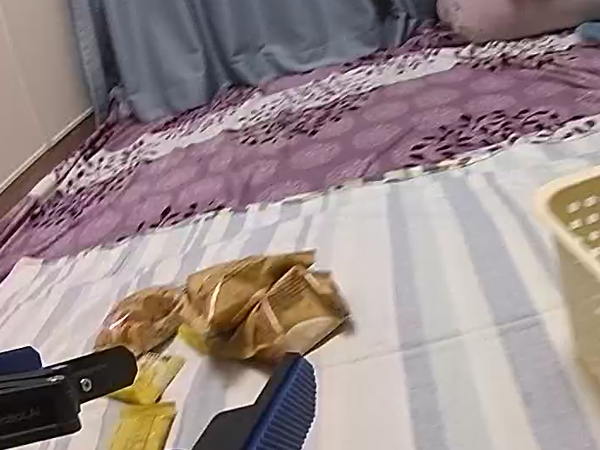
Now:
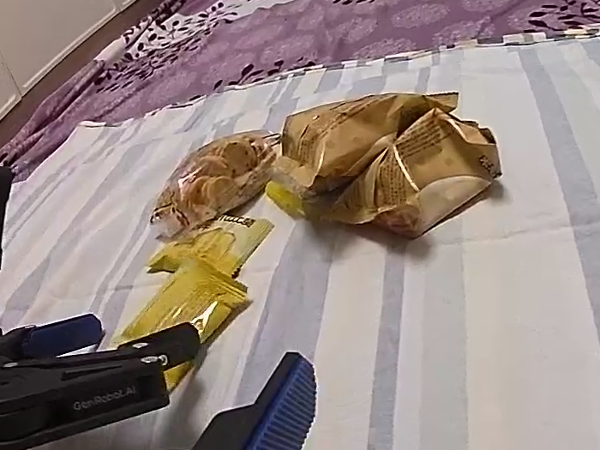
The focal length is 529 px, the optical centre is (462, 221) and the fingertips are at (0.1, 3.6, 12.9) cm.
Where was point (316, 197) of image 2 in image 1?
[216, 337]
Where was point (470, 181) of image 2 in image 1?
[324, 321]
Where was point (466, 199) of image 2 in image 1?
[324, 335]
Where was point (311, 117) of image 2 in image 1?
[205, 276]
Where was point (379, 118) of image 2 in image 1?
[254, 276]
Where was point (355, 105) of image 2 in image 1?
[236, 267]
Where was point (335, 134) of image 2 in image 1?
[222, 291]
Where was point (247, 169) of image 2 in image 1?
[163, 315]
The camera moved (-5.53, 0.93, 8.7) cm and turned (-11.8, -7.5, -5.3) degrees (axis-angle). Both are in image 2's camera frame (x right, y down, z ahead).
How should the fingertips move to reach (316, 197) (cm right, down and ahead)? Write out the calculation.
In image 1: (216, 337)
Lens distortion: too large to triangulate
Estimated depth ≈ 29.5 cm
Right of the camera ≈ -8.4 cm
Down from the camera ≈ -1.4 cm
Offset = (right, down, depth) − fingertips = (-8.4, -1.4, 29.5) − (0.1, 3.6, 12.9) = (-8.5, -5.0, 16.6) cm
Would closing now pinch that exact spot? no
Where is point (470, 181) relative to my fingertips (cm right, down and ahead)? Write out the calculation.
In image 1: (324, 321)
Lens distortion: too large to triangulate
Estimated depth ≈ 29.2 cm
Right of the camera = (x − centre x) × depth ÷ focal length = (470 − 462) × 29.2 ÷ 529 = 0.4 cm
Down from the camera = (y − centre y) × depth ÷ focal length = (181 − 221) × 29.2 ÷ 529 = -2.2 cm
Offset = (right, down, depth) − fingertips = (0.4, -2.2, 29.2) − (0.1, 3.6, 12.9) = (0.3, -5.8, 16.3) cm
Would closing now pinch that exact spot? no
